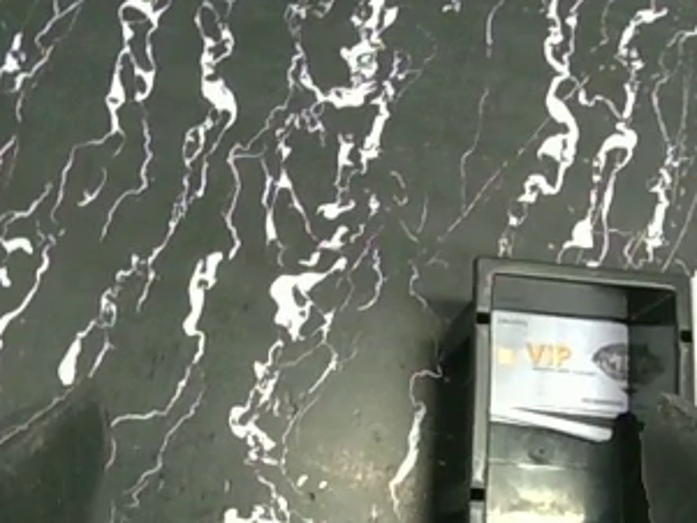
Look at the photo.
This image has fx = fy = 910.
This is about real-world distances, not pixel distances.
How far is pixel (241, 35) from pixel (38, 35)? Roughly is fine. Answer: 0.13 meters
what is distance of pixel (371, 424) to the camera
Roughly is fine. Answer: 0.52 meters
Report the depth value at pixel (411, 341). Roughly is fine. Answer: 0.54 meters
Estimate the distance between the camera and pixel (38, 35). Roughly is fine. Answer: 0.58 meters
